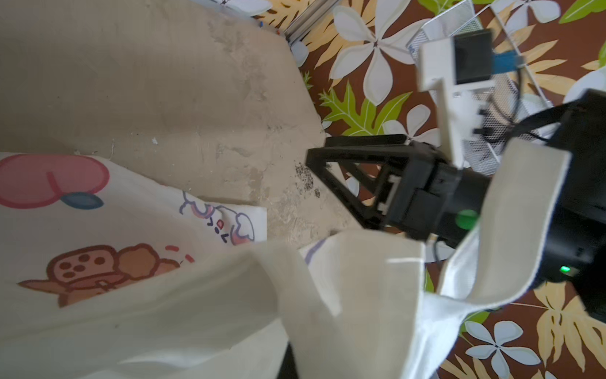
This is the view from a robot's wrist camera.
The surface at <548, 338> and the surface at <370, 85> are 0.664 meters apart.
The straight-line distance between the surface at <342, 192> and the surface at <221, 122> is 0.273 meters.
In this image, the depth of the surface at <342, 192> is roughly 0.185 meters.
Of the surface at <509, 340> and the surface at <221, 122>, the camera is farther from the surface at <509, 340>.
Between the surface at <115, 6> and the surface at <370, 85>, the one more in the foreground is the surface at <115, 6>.
